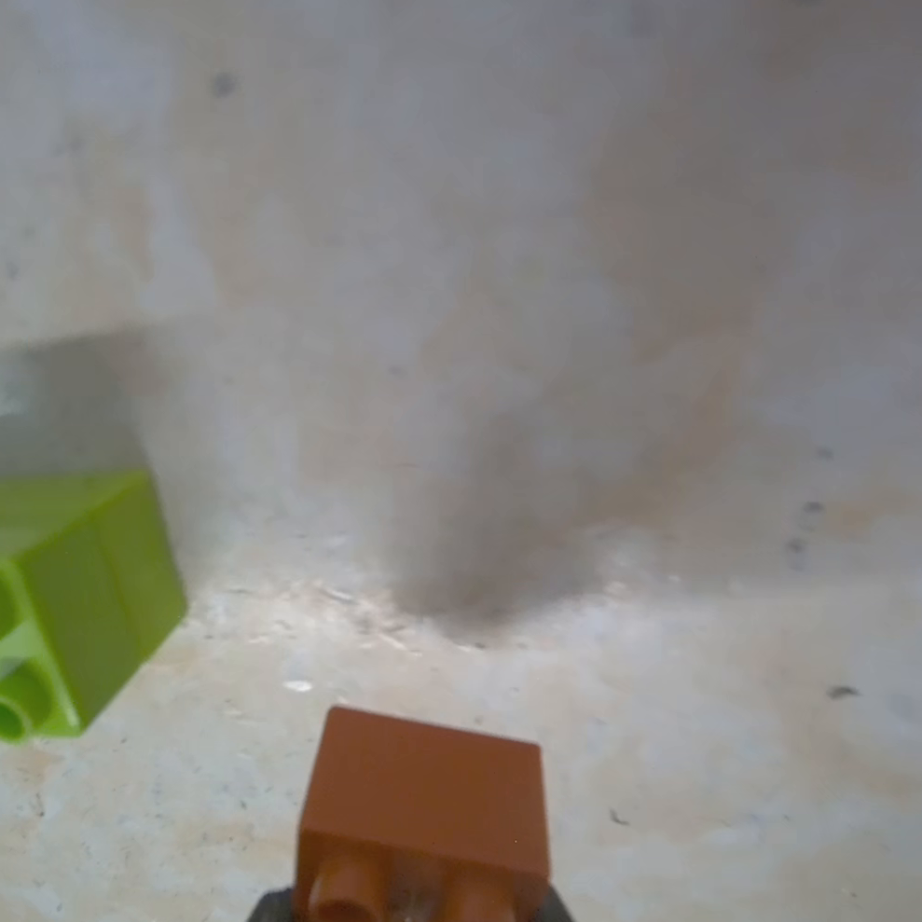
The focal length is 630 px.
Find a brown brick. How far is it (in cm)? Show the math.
Pixel: (423, 801)
Opposite edges: (299, 844), (546, 891)
Span in the image = sqrt((546 - 299)^2 + (891 - 844)^2) = 251 px
Actual span ≈ 3.1 cm
Distance = focal length * actual span / span in the image = 630 * 3.1 / 251 = 7.8 cm
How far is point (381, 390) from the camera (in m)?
0.108
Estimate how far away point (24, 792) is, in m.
0.178
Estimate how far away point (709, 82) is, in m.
0.083
